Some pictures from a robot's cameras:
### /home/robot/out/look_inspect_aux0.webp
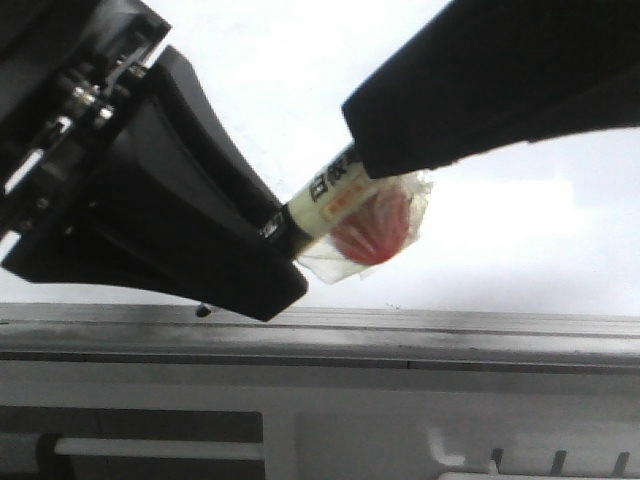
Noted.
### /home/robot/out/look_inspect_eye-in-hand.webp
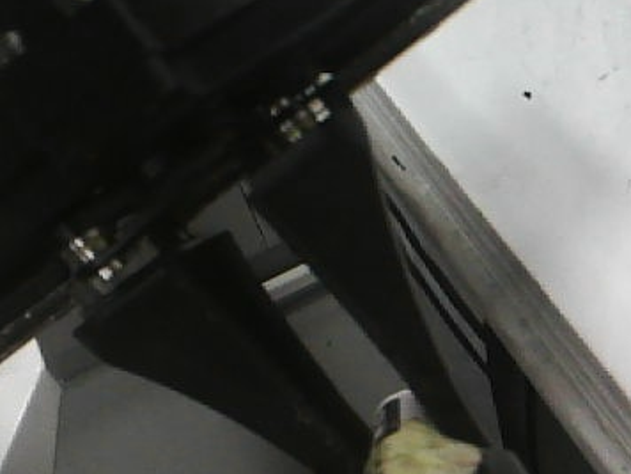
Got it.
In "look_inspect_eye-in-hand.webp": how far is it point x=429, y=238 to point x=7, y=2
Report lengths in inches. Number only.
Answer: 6.5
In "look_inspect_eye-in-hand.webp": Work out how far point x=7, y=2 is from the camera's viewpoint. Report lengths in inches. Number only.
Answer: 6.0
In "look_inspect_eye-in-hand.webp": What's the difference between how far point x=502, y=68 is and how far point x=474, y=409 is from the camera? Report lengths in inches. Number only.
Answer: 4.8
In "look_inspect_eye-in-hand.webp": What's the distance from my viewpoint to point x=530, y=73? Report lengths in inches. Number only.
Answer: 10.8
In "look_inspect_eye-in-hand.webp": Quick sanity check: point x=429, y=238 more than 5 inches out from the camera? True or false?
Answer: True
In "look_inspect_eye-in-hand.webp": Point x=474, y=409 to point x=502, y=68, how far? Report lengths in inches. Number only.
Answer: 6.0
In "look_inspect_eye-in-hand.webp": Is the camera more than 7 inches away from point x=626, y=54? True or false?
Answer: True
